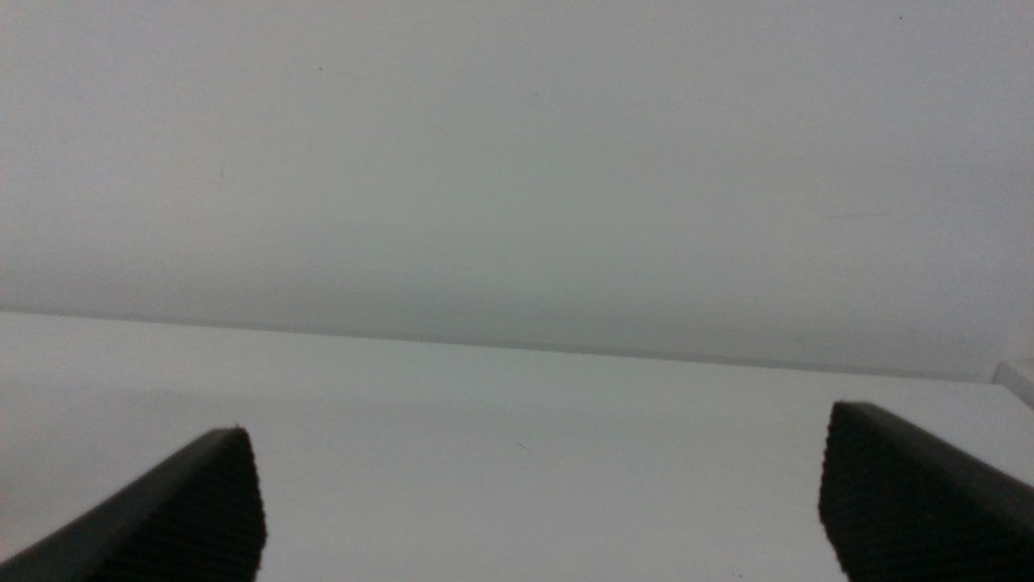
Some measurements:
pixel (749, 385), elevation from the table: 0.0 centimeters
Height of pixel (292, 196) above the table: 10.6 centimeters
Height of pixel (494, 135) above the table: 17.1 centimeters
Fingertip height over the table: 19.4 centimeters
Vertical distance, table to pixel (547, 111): 19.4 centimeters
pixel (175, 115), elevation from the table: 16.3 centimeters
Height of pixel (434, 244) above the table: 7.4 centimeters
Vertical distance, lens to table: 26.6 centimeters
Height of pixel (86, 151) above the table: 12.7 centimeters
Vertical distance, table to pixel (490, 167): 14.5 centimeters
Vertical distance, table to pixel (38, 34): 21.5 centimeters
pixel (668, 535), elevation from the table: 0.0 centimeters
